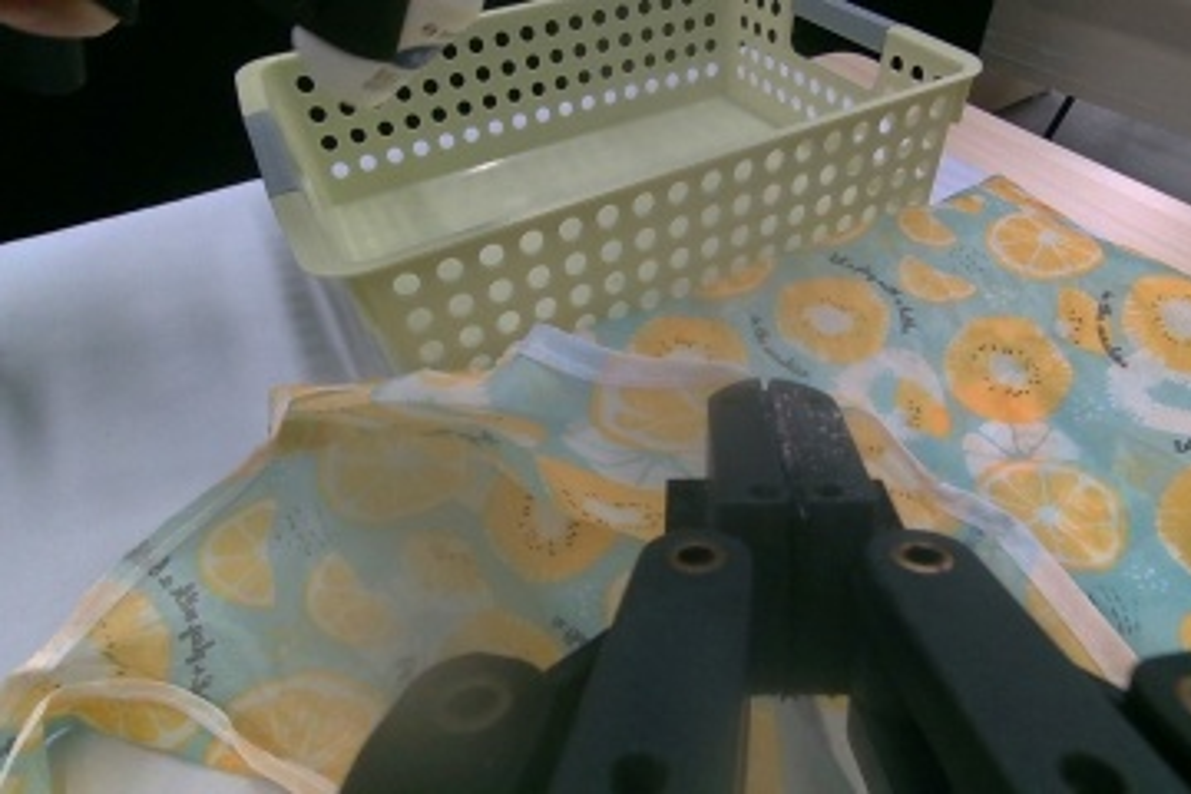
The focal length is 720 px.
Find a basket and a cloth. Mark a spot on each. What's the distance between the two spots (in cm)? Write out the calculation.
Basket: pixel (663, 249), depth ≈ 28.6 cm
Cloth: pixel (1156, 362), depth ≈ 27.3 cm
Offset in the image plane ≈ 19.5 cm
Depth offset = 28.6 - 27.3 = 1.3 cm
Straight-line distance = sqrt(offset in the image plane^2 + depth offset^2) = sqrt(19.5^2 + 1.3^2) = 19.5 cm
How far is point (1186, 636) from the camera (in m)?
0.209
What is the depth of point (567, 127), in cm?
44.2
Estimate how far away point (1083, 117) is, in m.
1.819
